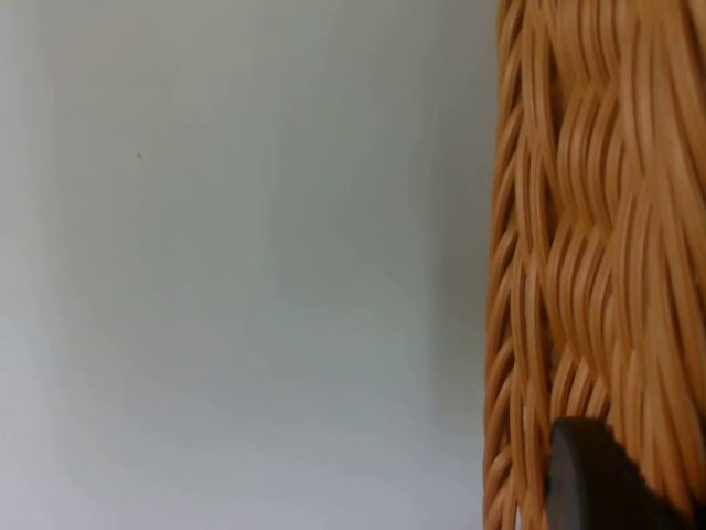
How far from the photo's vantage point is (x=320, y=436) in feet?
1.001

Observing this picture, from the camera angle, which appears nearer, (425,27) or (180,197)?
(180,197)

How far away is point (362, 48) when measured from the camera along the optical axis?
300 mm

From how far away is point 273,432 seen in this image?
29.6 cm

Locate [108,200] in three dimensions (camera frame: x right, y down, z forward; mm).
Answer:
(-95, -30, 261)

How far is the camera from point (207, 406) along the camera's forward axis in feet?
0.929

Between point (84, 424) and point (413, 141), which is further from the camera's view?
point (413, 141)

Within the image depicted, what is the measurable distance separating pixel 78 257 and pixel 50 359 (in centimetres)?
4.0

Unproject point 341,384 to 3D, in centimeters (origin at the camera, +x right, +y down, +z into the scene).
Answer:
(-0.7, 4.9, 30.8)

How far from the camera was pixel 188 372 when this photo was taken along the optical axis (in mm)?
279

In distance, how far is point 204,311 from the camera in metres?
0.280

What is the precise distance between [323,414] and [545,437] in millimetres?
175

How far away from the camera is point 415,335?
32.2 centimetres

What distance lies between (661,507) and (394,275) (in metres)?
0.233

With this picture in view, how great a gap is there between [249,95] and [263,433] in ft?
0.470

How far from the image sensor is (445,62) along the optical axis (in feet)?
1.040

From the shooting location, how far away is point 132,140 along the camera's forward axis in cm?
26.3

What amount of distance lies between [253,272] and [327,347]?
0.159 ft

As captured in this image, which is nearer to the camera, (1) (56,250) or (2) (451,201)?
(1) (56,250)

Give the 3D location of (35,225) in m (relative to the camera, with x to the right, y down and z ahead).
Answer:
(-0.118, -0.019, 0.252)

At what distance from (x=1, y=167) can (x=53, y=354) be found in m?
0.071
